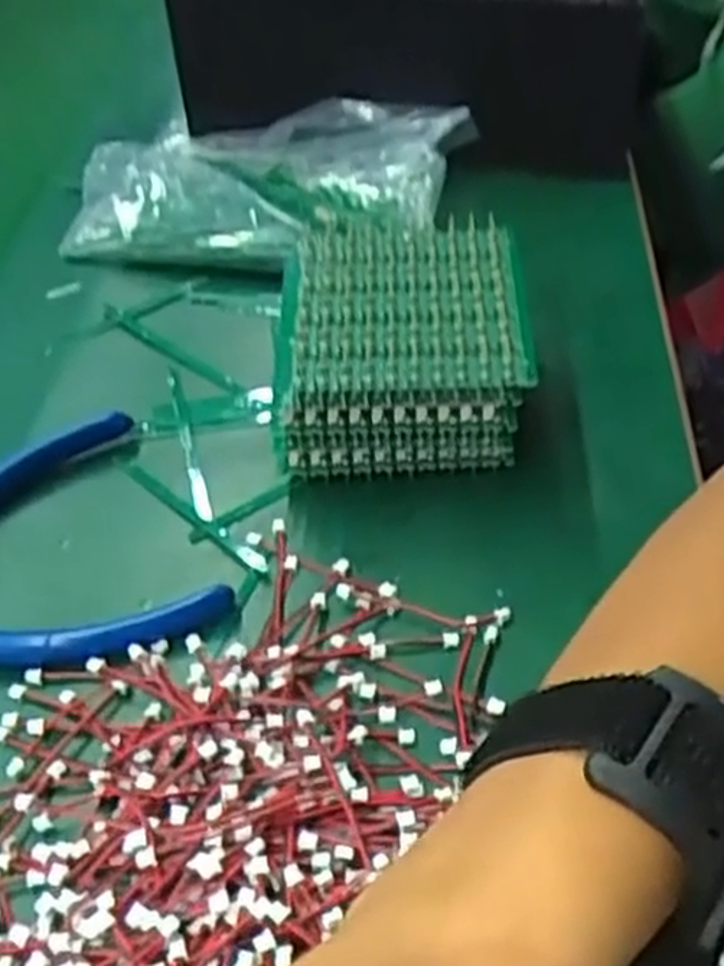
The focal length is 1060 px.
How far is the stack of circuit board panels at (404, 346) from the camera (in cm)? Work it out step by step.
Edge pixels: (275, 353), (535, 355)
True size ≈ 9.5 cm
Apparent size = √((535 − 275)² + (355 − 353)²) = 260 px
Distance from the camera = focal length × true size ÷ apparent size = 1060 × 9.5 ÷ 260 = 38.7 cm
